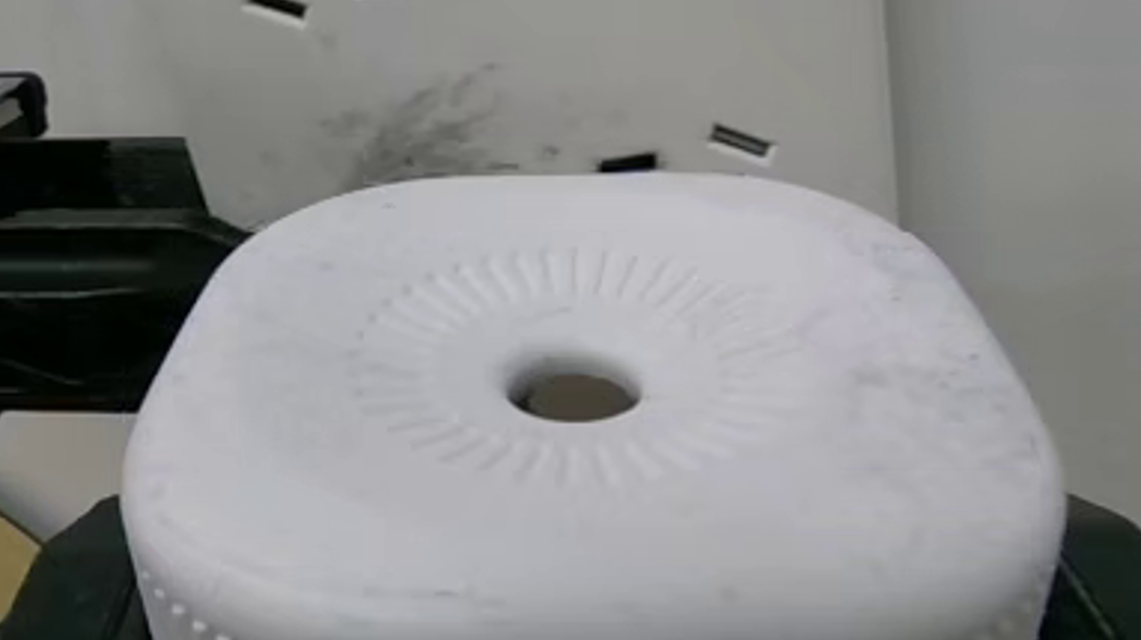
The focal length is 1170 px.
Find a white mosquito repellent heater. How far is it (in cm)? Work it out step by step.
Pixel: (594, 525)
Endpoints: (153, 628), (1035, 628)
Size in the image = 1035 - 153 = 882 px
Physical size ≈ 5.0 cm
Depth = focal length · physical size / size in the image = 1170 · 5.0 / 882 = 6.6 cm
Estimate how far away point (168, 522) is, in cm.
6.5
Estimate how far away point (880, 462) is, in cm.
6.7
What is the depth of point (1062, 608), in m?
0.07
